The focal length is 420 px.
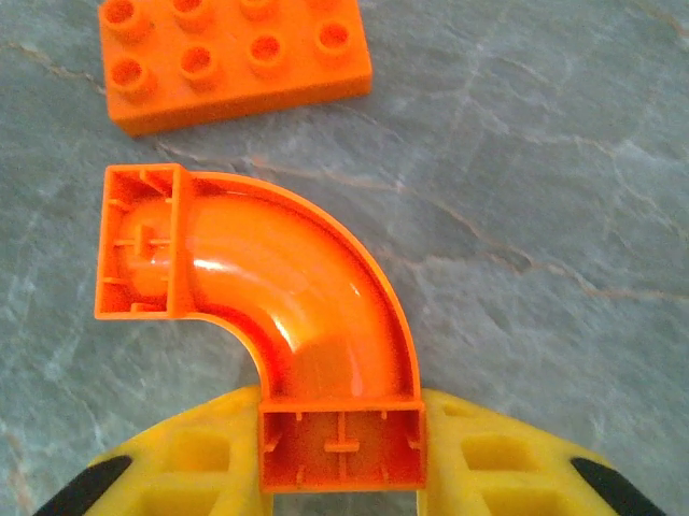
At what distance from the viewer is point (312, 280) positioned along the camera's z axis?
0.087 meters

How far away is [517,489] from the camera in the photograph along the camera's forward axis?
0.057 meters

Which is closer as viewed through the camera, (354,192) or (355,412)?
(355,412)

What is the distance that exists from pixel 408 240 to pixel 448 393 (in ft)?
0.122

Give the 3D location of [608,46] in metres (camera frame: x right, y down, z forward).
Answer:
(0.070, -0.056, 0.112)

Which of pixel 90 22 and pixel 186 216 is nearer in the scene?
pixel 186 216

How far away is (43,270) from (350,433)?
83 millimetres

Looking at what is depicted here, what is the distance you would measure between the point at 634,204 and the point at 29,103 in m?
0.157

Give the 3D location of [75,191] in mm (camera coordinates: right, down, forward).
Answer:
(-69, -16, 105)

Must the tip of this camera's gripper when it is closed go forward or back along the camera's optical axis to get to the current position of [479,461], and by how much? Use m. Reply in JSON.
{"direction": "back", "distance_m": 0.022}

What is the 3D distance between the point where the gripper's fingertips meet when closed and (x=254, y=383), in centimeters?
2.3

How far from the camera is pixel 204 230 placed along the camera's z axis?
8.8cm

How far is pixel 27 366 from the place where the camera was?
0.321 feet

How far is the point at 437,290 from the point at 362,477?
0.145 ft

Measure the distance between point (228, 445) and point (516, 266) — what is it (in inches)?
2.92

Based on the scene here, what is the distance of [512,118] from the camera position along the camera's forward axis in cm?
10.8

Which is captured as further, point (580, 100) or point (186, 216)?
point (580, 100)

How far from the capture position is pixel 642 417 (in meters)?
0.095

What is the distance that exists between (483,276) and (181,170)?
72 millimetres

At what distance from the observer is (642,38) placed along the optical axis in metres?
0.112

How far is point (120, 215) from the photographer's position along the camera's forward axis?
8.9 centimetres

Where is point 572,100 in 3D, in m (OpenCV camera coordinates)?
(0.058, -0.040, 0.109)

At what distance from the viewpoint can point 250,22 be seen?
10.2 cm

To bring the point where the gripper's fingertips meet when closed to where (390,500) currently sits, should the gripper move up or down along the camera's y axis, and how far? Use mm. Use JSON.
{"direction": "down", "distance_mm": 19}

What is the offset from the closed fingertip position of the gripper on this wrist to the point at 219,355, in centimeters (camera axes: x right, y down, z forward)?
(-3.1, -1.2, 0.5)
